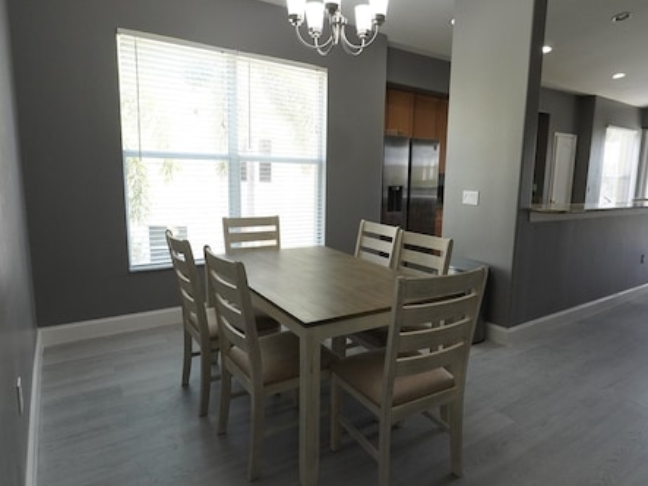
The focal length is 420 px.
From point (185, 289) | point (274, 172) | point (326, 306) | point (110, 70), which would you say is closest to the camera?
point (326, 306)

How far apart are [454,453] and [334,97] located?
3.31m

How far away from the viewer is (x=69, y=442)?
2131 mm

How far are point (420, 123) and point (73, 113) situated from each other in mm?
3816

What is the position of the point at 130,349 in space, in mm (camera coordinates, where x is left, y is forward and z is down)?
(1321, 3135, 734)

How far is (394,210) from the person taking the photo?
4.73 m

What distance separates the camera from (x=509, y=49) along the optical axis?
2.88 meters

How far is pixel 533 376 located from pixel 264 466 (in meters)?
1.76

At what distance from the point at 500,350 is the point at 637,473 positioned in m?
1.31

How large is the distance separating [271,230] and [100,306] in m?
1.36

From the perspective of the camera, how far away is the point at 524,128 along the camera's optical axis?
2.84 meters

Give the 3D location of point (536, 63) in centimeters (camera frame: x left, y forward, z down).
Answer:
(-148, 279, -125)

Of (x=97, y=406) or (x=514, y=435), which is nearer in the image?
(x=514, y=435)

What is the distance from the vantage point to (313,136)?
13.4 feet

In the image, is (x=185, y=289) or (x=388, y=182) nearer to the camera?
(x=185, y=289)

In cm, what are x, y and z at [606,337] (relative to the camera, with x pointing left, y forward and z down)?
(-231, 324, 77)

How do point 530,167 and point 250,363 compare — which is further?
point 530,167

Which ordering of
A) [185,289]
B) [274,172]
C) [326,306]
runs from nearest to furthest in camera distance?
[326,306], [185,289], [274,172]

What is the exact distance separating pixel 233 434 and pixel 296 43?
322 centimetres

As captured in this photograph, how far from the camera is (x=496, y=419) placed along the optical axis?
2.18 m

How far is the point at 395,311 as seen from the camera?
144 cm

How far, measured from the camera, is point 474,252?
10.9ft

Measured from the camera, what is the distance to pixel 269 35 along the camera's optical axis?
3704mm
